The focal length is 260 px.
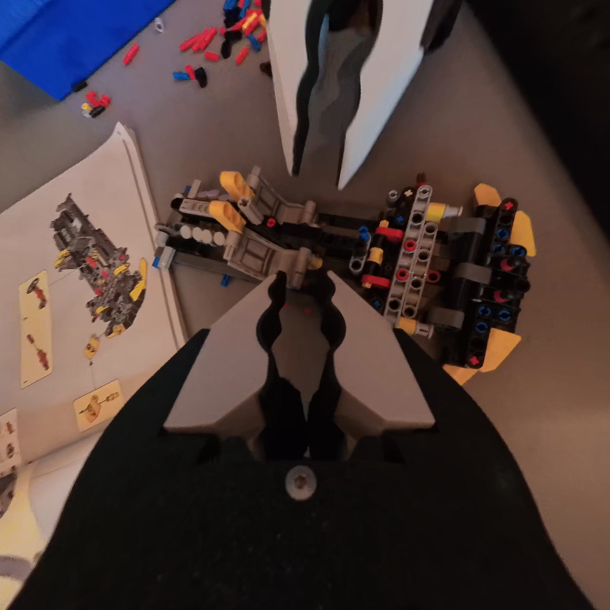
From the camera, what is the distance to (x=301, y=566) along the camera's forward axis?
4.0 centimetres

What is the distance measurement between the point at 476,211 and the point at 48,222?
35.6 centimetres

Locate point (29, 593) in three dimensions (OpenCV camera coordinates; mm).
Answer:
(-44, 46, 40)

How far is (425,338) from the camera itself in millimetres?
146

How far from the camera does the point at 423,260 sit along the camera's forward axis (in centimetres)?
14.1

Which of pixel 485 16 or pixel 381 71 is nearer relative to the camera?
pixel 381 71

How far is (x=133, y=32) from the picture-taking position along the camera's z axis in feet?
0.887

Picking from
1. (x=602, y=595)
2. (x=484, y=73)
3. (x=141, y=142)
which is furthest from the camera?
(x=141, y=142)

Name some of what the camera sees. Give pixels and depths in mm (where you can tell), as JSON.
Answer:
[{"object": "blue sheet", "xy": [65, 39], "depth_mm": 249}, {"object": "grey counter", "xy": [214, 142], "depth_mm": 215}, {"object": "lego model", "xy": [346, 260]}]

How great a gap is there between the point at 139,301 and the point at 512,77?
0.298 meters

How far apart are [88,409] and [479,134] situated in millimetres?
327

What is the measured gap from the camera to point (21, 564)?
161 millimetres

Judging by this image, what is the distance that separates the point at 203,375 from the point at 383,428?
53mm

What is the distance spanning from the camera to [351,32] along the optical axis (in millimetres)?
203

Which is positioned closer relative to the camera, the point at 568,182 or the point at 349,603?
the point at 349,603

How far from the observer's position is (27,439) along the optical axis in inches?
7.70

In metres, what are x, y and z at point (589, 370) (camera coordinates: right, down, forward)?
(0.139, 0.032, 0.125)

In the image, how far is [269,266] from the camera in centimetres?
15.3
